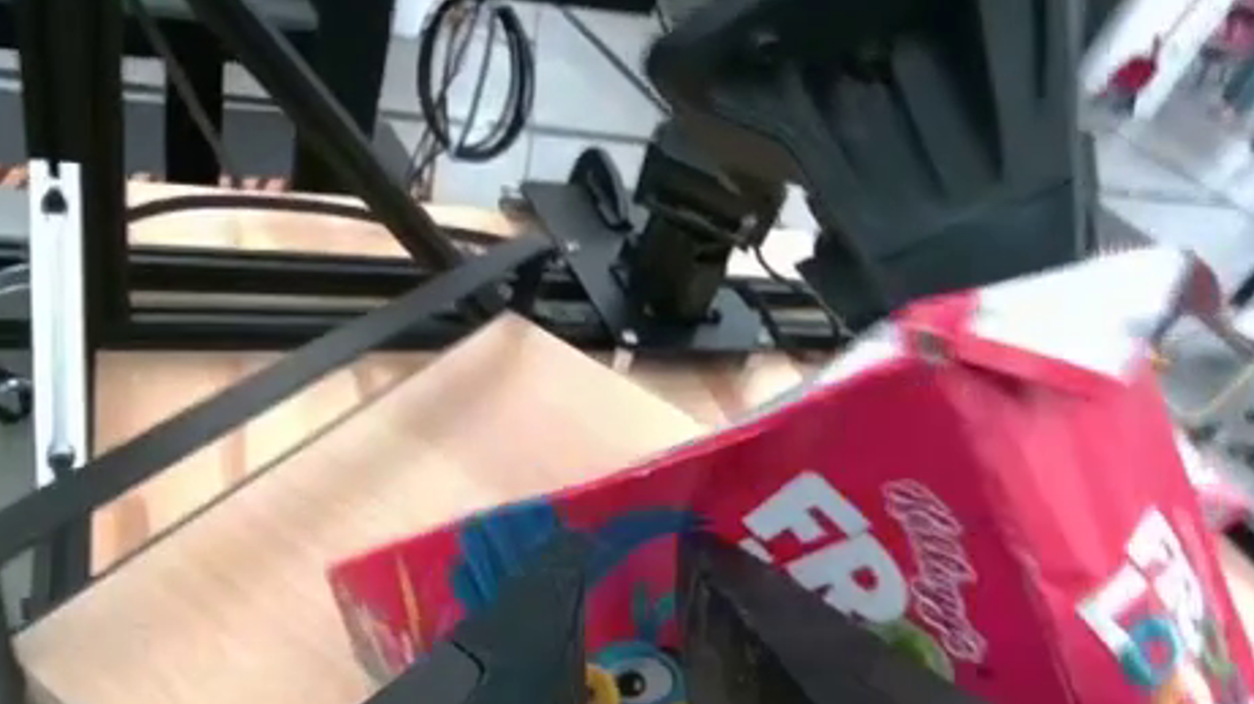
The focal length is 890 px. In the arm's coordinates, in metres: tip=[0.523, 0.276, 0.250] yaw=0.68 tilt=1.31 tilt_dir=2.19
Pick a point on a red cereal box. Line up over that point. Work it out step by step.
Red cereal box: pixel (956, 490)
Spot straight below the gripper: (626, 603)
Error right in the image ≈ 0.028 m
Error up in the image ≈ -0.006 m (measured parallel to the ground, though from here the point appears above the landing spot)
Image right, in the arm's axes = (cos(yaw), sin(yaw)) = (cos(0.68), sin(0.68)) = (0.778, 0.629)
Image up, in the arm's axes = (-sin(yaw), cos(yaw)) = (-0.629, 0.778)
Move = error right × image right + error up × image up = 0.028 × (0.778, 0.629) + (-0.006) × (-0.629, 0.778) = (0.026, 0.013) m
Target = tip + move = (0.523, 0.276) + (0.026, 0.013) = (0.549, 0.289) m
Length of the move = √(0.026² + 0.013²) = 0.029 m
Lined up before the move (within 0.02 m)? 0.029 ≥ 0.02, so no
